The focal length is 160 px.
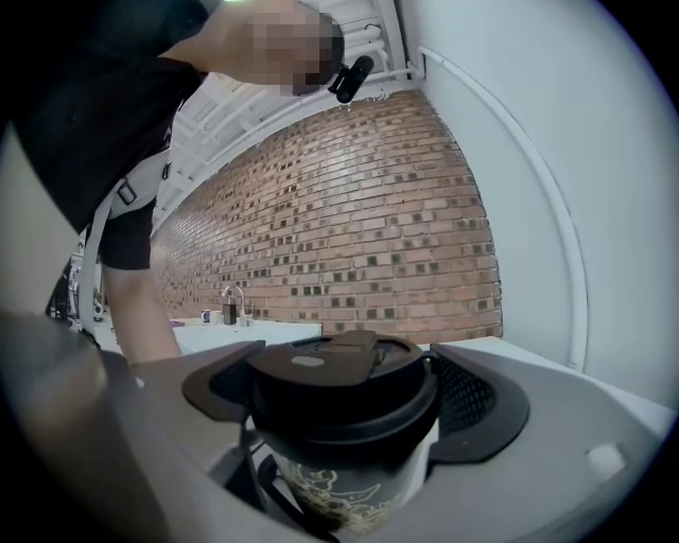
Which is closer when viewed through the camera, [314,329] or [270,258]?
[314,329]

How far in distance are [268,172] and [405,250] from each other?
1.14m

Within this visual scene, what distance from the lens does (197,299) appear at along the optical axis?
1172 mm

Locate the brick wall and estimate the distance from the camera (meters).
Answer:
(351, 213), 0.778 meters

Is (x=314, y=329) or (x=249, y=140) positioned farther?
(x=249, y=140)

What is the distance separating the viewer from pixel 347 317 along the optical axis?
71.2 centimetres

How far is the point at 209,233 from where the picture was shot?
1235 mm

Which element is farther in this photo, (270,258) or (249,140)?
(249,140)

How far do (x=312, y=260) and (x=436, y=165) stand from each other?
80.3 centimetres

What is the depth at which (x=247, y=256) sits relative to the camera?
3.237ft

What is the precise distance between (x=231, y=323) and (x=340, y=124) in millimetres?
1519

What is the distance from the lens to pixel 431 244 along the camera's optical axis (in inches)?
25.11

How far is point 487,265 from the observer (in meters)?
0.55

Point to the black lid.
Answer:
(318, 365)

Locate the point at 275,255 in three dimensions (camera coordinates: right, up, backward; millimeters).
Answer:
(-401, 79, -902)

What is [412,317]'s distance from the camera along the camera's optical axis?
0.62 meters

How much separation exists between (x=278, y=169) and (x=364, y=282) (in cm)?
102.7

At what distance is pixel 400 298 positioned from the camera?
64.9 centimetres

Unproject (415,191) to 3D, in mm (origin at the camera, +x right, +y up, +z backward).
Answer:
(341, 367, -689)
